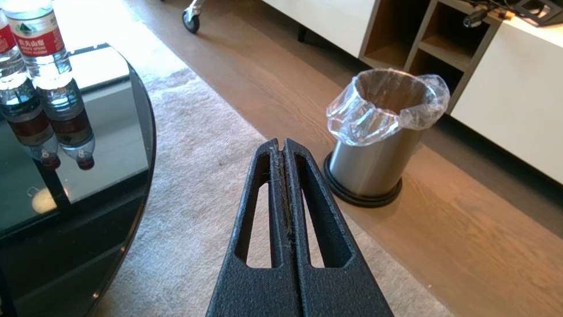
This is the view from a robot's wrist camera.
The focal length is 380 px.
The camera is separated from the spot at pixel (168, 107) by 1.27 metres.
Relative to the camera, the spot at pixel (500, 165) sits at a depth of 1.26 metres.
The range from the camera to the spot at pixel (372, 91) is 1.01 metres.
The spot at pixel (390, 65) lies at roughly 1.37 metres from the camera.
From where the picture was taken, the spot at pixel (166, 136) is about 1.16 metres away.
